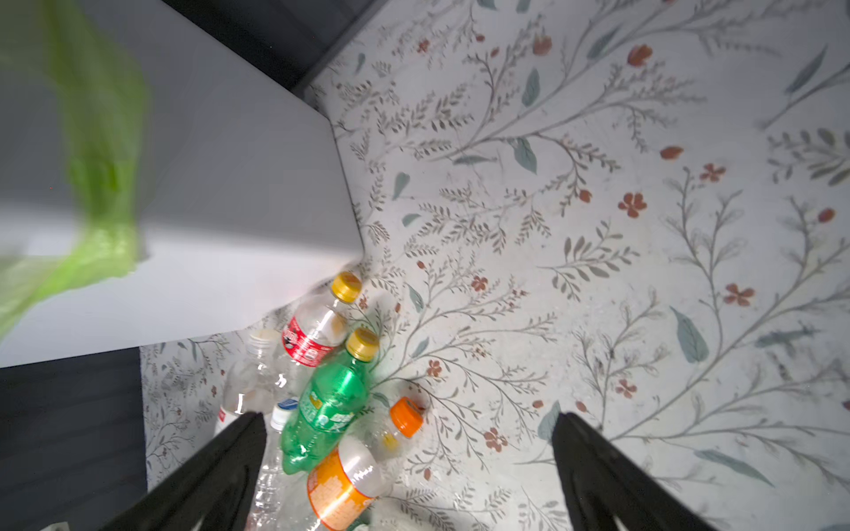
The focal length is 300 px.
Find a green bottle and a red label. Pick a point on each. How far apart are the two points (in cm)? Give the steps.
Green bottle: at (334, 397), depth ≈ 28.4 cm
Red label: at (305, 351), depth ≈ 30.9 cm
Gap across the image ≈ 5.0 cm
Depth gap = 30.9 - 28.4 = 2.5 cm
Distance = sqrt(gap across the image^2 + depth gap^2) = sqrt(5.0^2 + 2.5^2) = 5.6 cm
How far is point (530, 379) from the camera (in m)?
0.246
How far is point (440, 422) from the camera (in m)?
0.284
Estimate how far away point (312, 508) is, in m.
0.258
